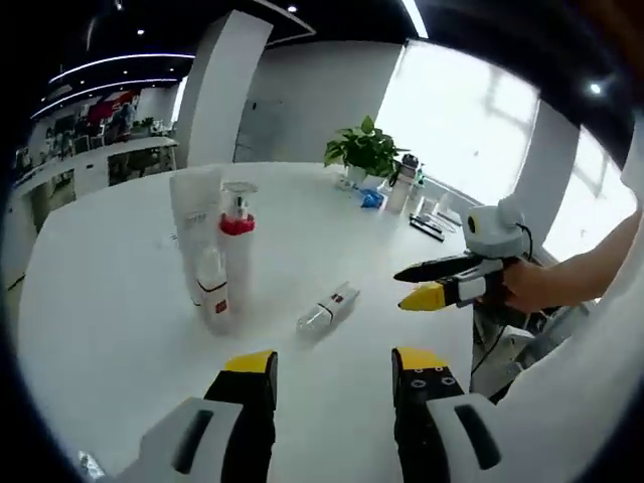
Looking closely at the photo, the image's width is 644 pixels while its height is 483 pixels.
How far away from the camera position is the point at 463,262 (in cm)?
23.6

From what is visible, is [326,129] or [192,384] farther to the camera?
[326,129]

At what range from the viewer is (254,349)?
0.738 feet

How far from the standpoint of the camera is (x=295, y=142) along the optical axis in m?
2.525

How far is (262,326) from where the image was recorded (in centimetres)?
25.7

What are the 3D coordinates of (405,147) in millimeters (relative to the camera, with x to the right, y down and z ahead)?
(806, -1177, 2018)

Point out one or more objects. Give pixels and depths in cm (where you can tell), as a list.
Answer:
- red-collared pump bottle [237,257]: 22.8 cm
- smaller white bottle [212,297]: 19.2 cm
- white worktop [121,332]
- white tube [193,226]: 17.1 cm

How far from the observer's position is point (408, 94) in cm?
174.6

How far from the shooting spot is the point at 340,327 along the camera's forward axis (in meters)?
0.292

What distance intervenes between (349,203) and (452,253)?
16.94 inches

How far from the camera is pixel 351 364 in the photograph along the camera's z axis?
24.4 centimetres

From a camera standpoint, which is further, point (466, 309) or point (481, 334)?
point (481, 334)

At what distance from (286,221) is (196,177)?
37.2 cm

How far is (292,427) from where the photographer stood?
159 mm

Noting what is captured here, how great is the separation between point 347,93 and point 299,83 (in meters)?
0.756

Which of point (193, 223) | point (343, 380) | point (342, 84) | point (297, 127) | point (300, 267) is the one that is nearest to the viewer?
point (193, 223)

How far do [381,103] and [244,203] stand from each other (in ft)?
8.047

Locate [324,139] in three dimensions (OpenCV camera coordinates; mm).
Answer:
(-84, -1428, 2355)
